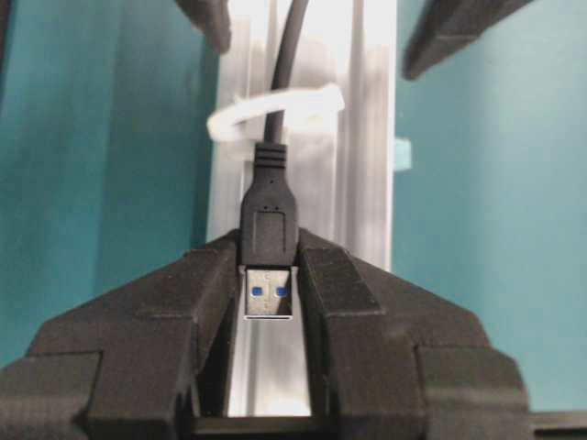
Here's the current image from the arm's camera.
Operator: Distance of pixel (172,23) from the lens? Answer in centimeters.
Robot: Approx. 23 centimeters.
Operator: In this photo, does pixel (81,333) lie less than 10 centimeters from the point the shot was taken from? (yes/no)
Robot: Yes.
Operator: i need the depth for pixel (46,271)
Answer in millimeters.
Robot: Approx. 211 millimeters.
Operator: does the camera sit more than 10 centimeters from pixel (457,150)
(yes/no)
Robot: Yes.
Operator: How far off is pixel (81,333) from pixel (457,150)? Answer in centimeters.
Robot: Approx. 17 centimeters.
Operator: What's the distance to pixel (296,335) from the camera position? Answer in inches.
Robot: Approx. 7 inches.
